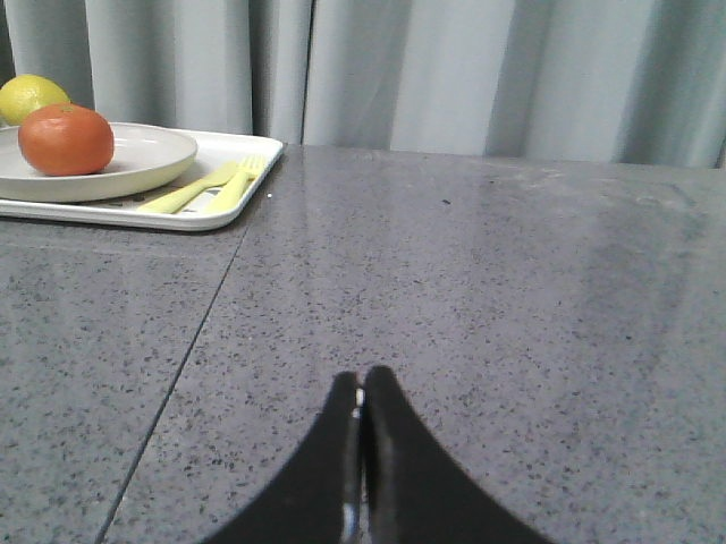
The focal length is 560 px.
[INFO] the tray at (x=217, y=210) depth estimate: 43 cm.
[INFO] sensor-to-plate at (x=148, y=152) distance: 57 cm.
[INFO] camera range to the spot at (x=138, y=77): 68 cm.
